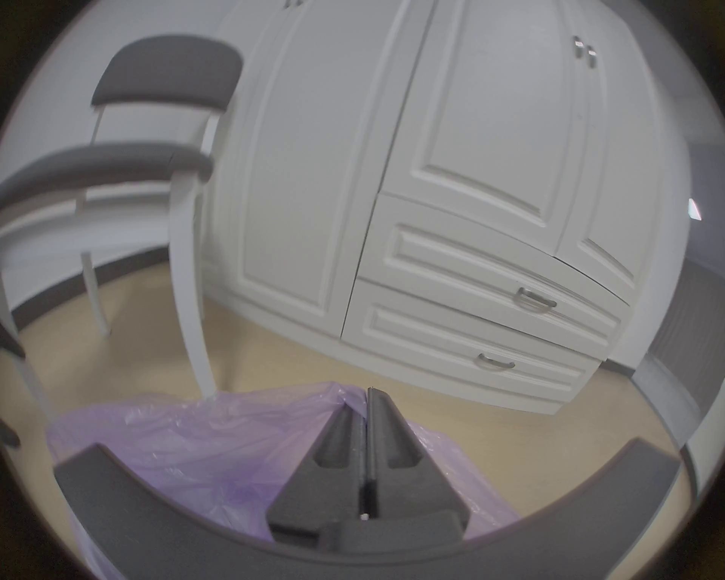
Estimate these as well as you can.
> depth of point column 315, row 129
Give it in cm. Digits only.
34.4
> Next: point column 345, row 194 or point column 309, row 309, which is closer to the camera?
point column 345, row 194
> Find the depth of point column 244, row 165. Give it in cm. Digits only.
40.7
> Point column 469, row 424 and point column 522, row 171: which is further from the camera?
point column 469, row 424
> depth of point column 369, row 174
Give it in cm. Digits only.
35.6
